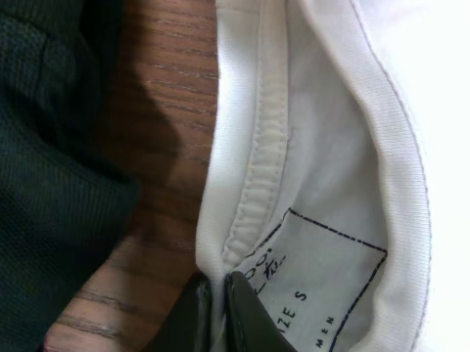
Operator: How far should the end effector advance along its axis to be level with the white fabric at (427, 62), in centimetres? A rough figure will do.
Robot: ~4 centimetres
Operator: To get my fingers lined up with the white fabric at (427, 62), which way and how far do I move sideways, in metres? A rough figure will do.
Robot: 0.07 metres to the right
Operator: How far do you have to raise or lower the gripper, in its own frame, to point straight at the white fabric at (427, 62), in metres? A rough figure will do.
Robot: 0.06 metres up
